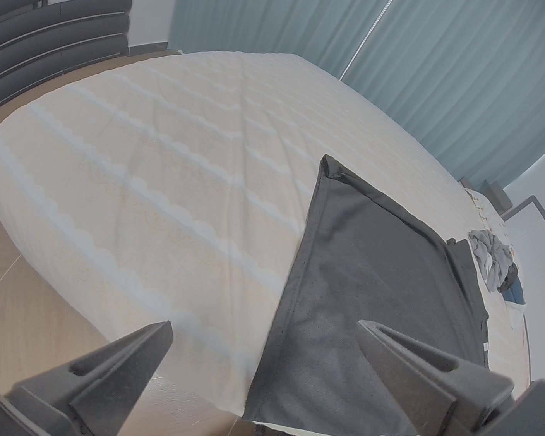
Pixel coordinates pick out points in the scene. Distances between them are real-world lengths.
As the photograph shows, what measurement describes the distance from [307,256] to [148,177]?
0.19 metres

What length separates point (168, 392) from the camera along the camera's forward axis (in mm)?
109

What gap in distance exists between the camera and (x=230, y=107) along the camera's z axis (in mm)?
328

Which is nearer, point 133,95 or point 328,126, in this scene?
point 133,95

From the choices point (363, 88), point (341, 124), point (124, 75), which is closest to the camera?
point (124, 75)

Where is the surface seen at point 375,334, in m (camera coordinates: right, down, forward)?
(0.044, 0.049, 0.072)

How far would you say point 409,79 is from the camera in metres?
1.10

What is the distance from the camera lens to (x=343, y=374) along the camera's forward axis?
0.514 ft

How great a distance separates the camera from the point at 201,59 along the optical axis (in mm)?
432

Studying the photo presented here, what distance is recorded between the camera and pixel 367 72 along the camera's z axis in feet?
3.92

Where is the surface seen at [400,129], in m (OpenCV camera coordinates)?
(0.743, -0.518, 1.004)

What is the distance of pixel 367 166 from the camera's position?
0.43 metres

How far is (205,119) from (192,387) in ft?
1.08

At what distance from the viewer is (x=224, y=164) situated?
0.794ft

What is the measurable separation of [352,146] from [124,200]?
0.46 meters

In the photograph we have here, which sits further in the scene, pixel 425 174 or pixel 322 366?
pixel 425 174

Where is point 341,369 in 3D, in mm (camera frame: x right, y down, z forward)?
(70, 145, 159)

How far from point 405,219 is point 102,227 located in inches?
18.11

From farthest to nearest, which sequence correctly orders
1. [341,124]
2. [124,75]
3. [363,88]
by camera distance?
[363,88], [341,124], [124,75]

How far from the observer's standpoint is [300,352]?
15.6cm

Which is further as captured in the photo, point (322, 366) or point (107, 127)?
point (107, 127)

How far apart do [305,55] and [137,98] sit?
1521 millimetres

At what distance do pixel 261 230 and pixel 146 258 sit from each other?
0.12m
